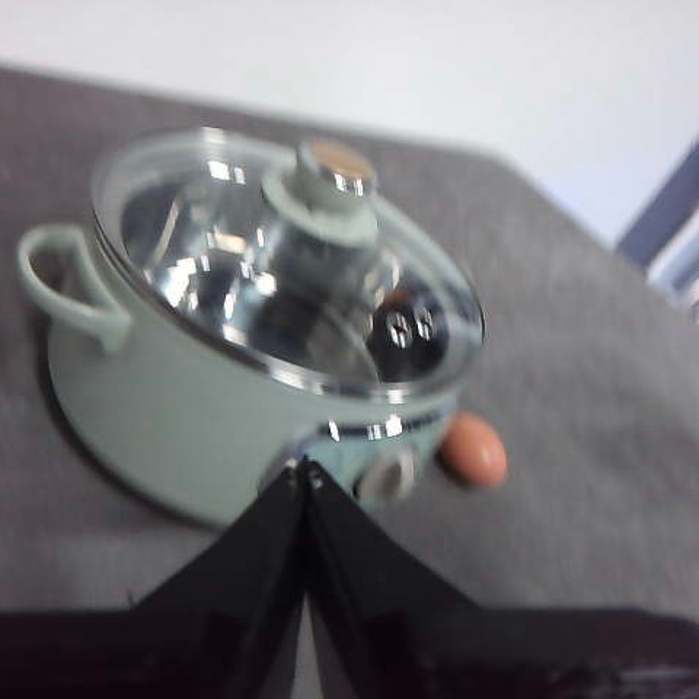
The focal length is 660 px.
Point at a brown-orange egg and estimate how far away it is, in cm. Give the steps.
Position in the image: (472, 450)
Opposite edges: (462, 478), (491, 426)
Span in pixels = sqrt((491 - 462)^2 + (478 - 426)^2) = 60 px
Physical span: about 4.7 cm
Depth = focal length * physical span / span in pixels = 660 * 4.7 / 60 = 51.7 cm
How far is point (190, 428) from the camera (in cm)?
31.3
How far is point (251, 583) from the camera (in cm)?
8.5
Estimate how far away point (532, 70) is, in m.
1.107
